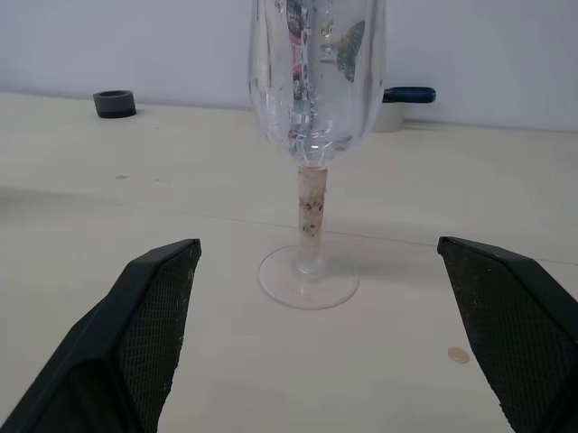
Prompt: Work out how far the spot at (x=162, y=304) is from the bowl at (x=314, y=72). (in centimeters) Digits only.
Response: 14.1

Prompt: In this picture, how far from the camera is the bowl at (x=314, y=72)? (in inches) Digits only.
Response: 6.9

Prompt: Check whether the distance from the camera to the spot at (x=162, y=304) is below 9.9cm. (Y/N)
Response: Y.

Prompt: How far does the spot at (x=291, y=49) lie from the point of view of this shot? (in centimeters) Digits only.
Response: 16.9

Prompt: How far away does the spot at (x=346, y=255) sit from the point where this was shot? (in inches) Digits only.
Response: 10.5

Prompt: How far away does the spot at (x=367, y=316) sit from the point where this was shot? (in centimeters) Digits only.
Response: 21.5

